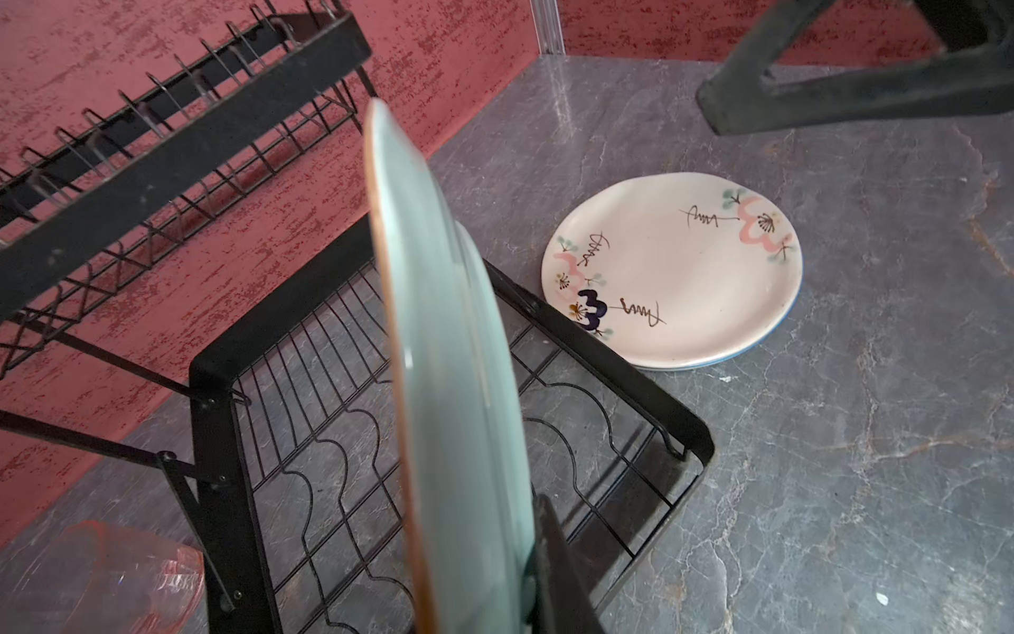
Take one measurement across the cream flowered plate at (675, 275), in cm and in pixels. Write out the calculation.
Real size ≈ 19.9 cm
Edges: (587, 199), (769, 333)
Size in pixels = √((769 - 587)² + (333 - 199)²) = 226 px
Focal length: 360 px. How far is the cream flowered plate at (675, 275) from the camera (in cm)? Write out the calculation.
Distance from the camera = focal length · real size / size in pixels = 360 · 19.9 / 226 = 31.7 cm
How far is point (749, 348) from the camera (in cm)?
24.3
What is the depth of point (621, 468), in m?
0.25
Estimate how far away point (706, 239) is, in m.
0.32
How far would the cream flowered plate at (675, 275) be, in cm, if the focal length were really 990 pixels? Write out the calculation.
Distance from the camera = focal length · real size / size in pixels = 990 · 19.9 / 226 = 87.2 cm
